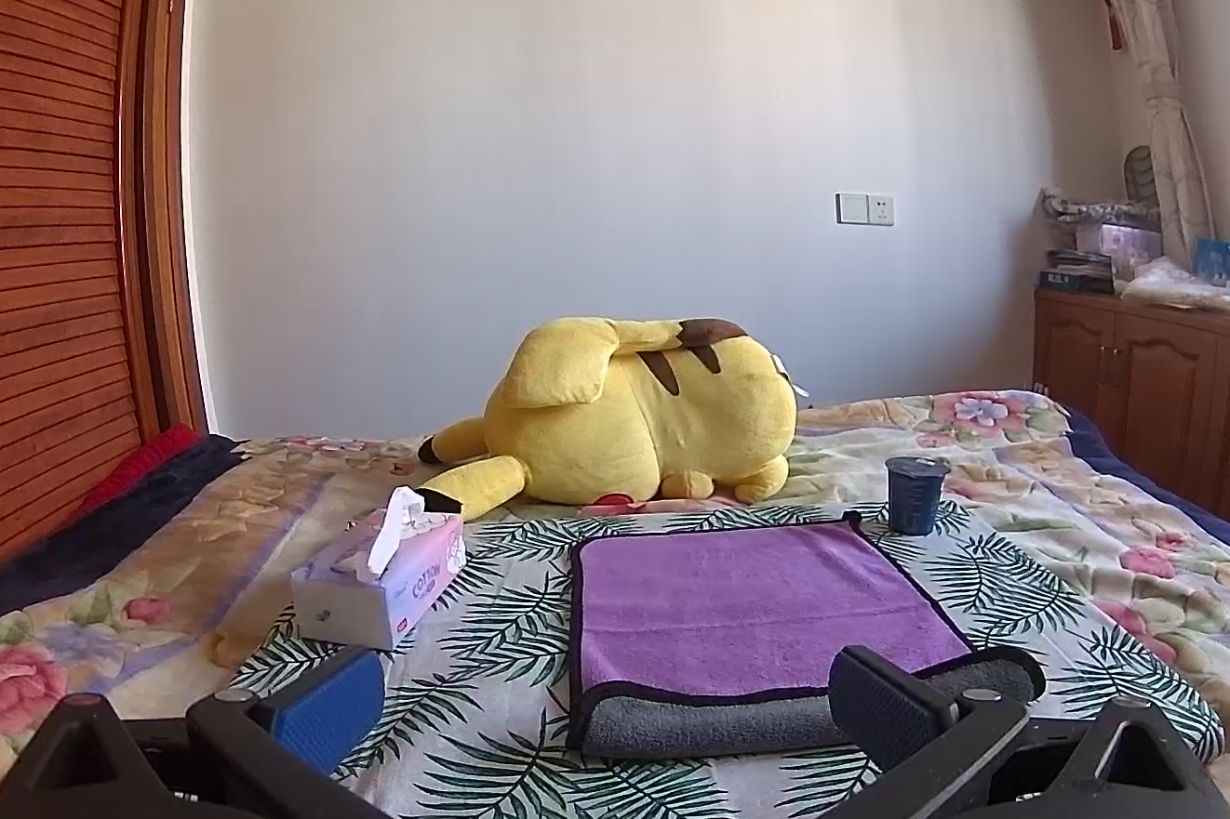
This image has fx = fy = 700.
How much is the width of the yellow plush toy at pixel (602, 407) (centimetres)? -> Around 21.7 centimetres, I'd say.
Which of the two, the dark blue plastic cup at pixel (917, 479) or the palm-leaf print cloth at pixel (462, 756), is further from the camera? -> The dark blue plastic cup, it's more distant.
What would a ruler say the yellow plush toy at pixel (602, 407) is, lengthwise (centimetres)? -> Approximately 46.0 centimetres.
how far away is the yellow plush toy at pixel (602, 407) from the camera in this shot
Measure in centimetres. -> About 80.7 centimetres from the camera.
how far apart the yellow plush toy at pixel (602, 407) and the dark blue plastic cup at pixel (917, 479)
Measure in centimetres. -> The distance is about 36.6 centimetres.
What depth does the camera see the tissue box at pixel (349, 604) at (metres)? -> Around 0.483 metres.
